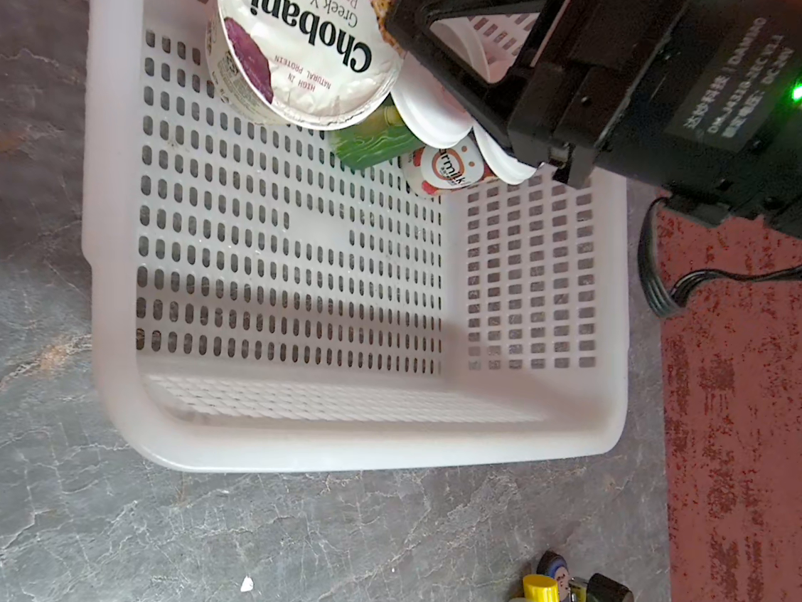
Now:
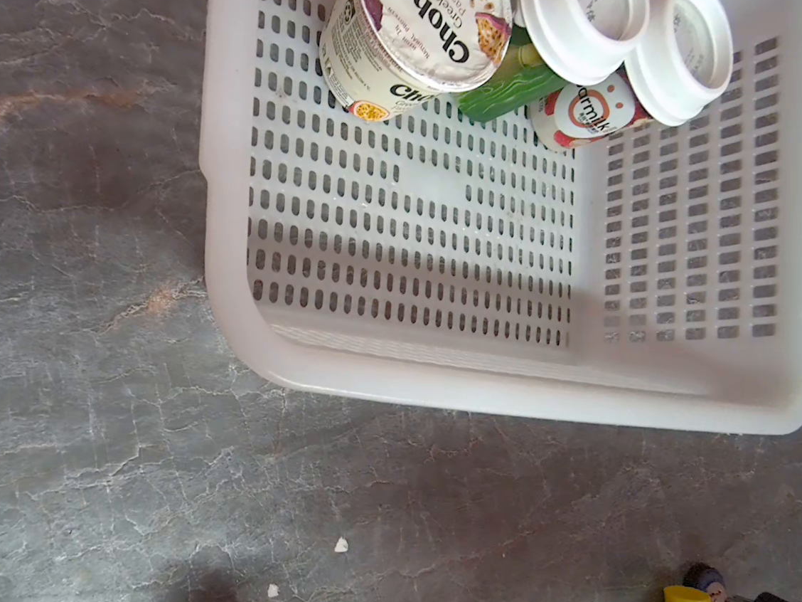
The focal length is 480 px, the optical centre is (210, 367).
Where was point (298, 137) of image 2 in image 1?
[191, 186]
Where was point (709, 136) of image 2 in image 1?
[543, 193]
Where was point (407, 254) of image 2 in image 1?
[299, 297]
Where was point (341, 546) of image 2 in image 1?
[247, 585]
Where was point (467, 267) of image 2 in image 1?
[353, 307]
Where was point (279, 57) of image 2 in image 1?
[170, 105]
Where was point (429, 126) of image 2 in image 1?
[314, 175]
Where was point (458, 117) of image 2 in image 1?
[341, 167]
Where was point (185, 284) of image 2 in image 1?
[80, 338]
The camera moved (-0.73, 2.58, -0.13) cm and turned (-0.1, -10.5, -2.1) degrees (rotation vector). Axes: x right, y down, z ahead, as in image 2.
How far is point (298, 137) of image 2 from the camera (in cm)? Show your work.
In image 1: (191, 186)
Lens distortion: small, but non-square pixels can throw off triangulation
Depth by eye: about 27.5 cm
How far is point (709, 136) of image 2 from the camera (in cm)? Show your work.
In image 1: (543, 193)
Lens distortion: small, but non-square pixels can throw off triangulation
Depth by eye: about 29.5 cm
